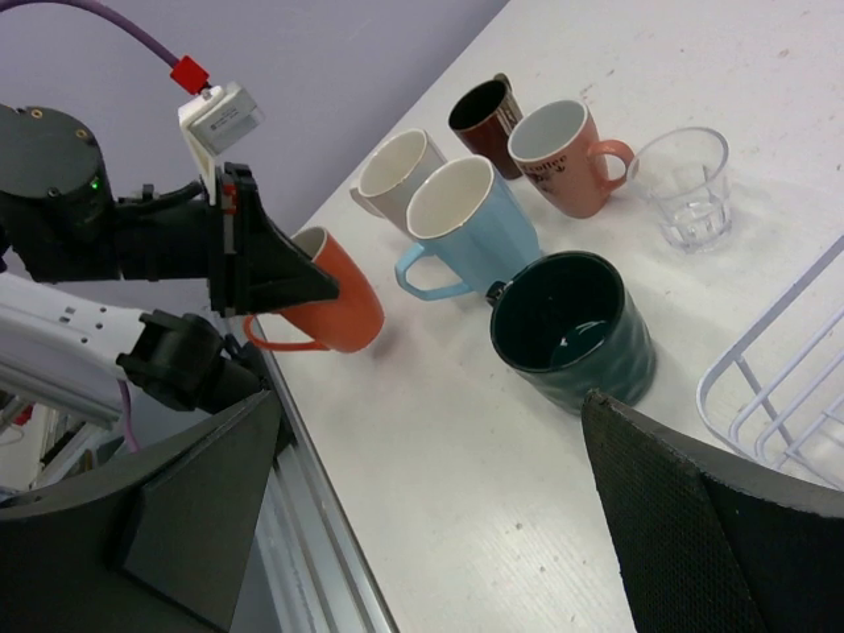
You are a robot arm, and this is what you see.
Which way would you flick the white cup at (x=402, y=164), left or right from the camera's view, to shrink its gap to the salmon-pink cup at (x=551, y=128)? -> right
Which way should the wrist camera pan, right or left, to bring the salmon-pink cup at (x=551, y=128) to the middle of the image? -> right
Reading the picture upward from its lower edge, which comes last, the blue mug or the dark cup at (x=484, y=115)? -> the dark cup
